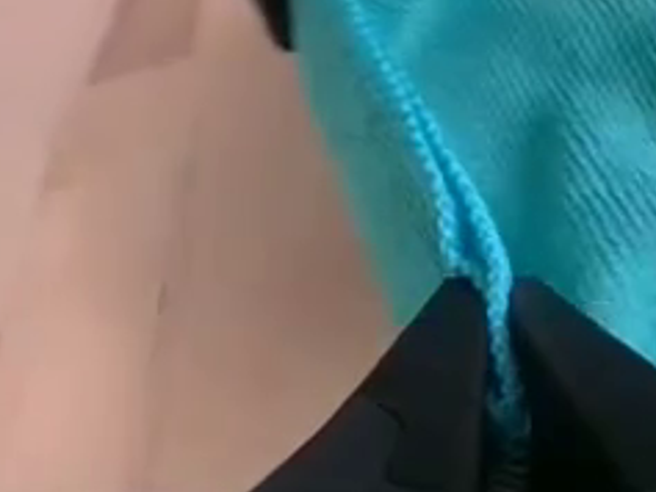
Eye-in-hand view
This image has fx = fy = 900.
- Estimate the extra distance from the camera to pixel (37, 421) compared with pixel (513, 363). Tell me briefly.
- Roughly 105 millimetres farther from the camera.
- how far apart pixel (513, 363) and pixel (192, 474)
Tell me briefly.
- approx 98 millimetres
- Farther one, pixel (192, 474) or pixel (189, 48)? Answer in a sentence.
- That would be pixel (189, 48).
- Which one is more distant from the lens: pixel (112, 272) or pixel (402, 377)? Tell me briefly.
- Farther: pixel (112, 272)
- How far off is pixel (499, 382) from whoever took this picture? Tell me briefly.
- Roughly 90 millimetres.
